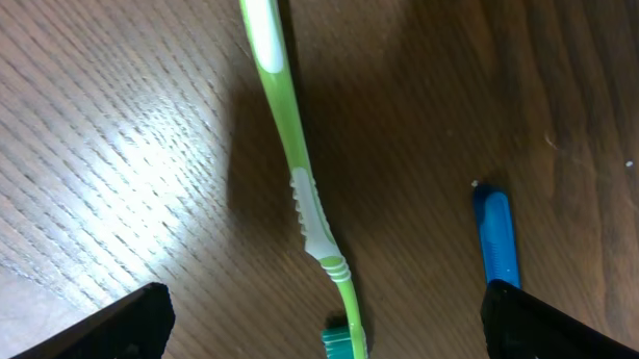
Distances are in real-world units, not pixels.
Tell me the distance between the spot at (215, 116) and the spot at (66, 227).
approx. 72 millimetres

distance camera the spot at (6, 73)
approx. 104 millimetres

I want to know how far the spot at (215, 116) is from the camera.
approx. 115 millimetres

